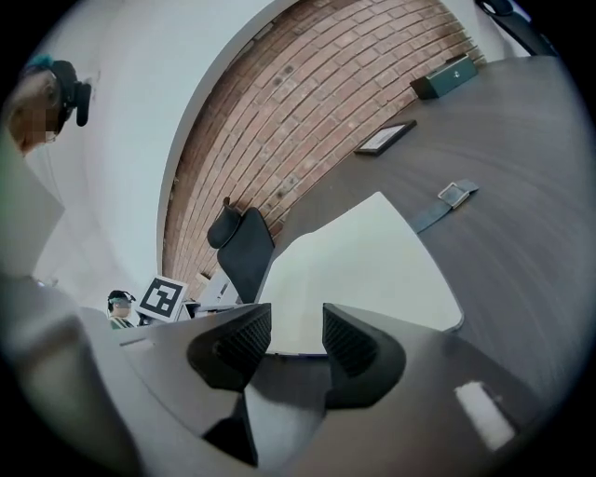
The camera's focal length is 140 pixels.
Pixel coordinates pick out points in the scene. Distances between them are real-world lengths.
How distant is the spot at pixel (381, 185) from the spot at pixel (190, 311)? ~37.0 cm.
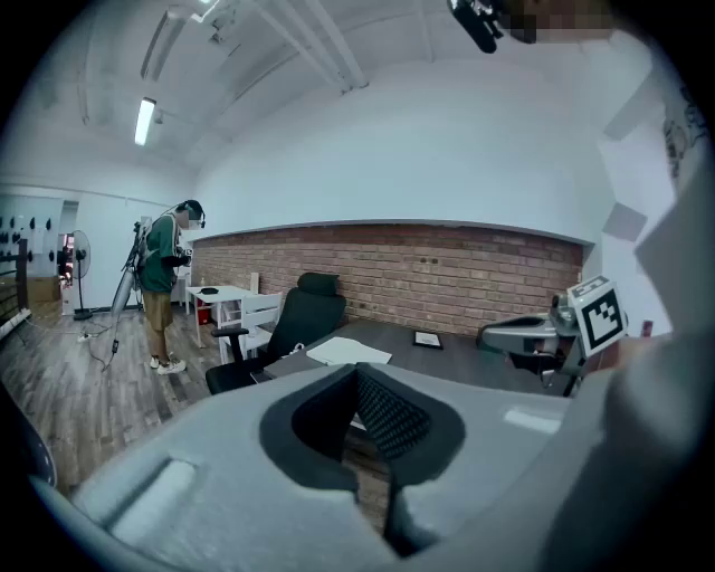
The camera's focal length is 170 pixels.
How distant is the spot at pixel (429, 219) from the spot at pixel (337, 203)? ~62.2 cm.
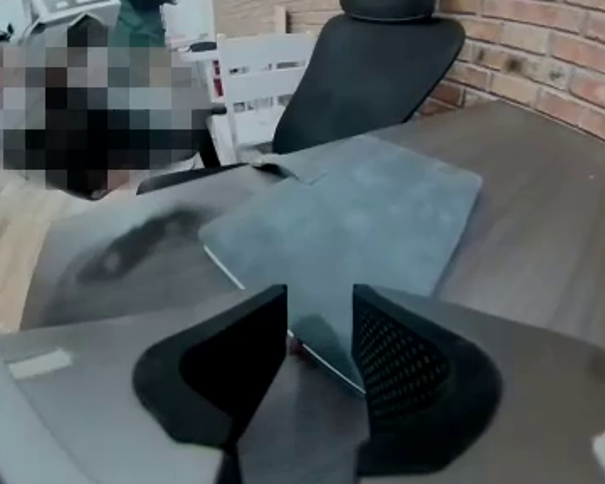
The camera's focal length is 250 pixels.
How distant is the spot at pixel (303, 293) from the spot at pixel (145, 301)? ~10.1 cm.
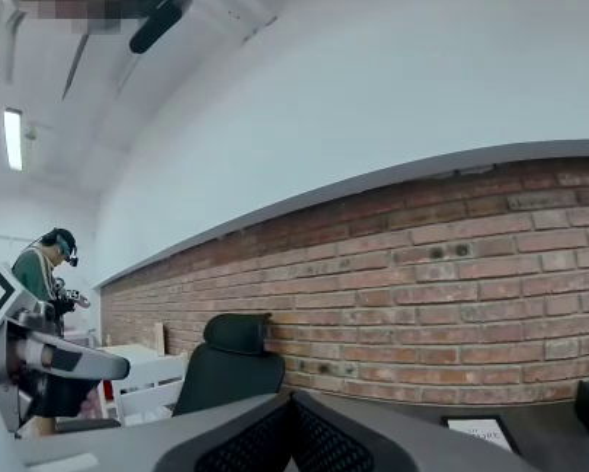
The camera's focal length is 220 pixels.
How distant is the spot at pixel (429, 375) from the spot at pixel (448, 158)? ~59.6 cm.
